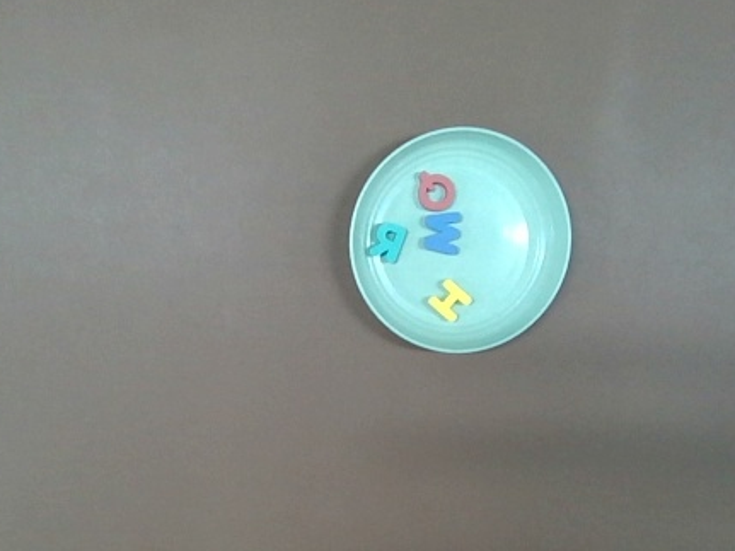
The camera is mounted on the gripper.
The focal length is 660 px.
Input: Is the green plate at [459, 241] small enough across to fit a 42 cm opening? Return a boolean.
Output: true
Input: Depth estimate for the green plate at [459, 241], please.
Output: 61.1 cm
